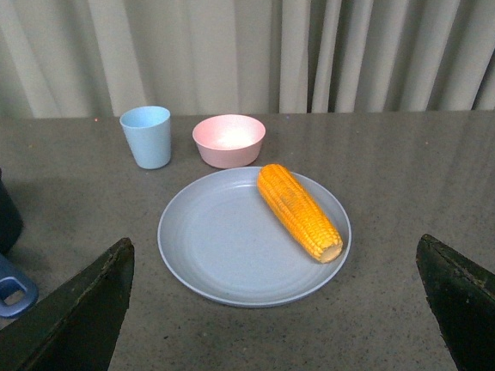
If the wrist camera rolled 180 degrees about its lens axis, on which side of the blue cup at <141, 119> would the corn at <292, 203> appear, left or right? left
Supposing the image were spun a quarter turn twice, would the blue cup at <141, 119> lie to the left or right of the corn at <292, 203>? right
